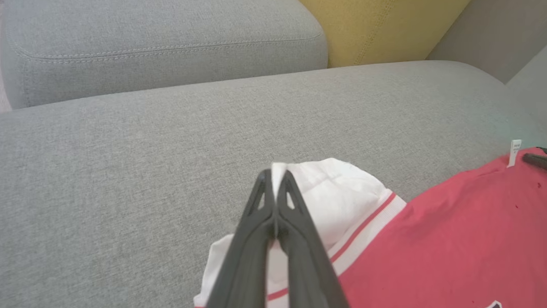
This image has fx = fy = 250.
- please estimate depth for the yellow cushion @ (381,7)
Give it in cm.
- 48.0 centimetres
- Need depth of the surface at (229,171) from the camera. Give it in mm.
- 201 millimetres
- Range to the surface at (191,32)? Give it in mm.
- 381 millimetres
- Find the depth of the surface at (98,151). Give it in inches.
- 7.5 inches
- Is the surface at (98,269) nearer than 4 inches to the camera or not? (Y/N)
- N
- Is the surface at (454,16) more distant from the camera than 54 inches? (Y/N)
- N
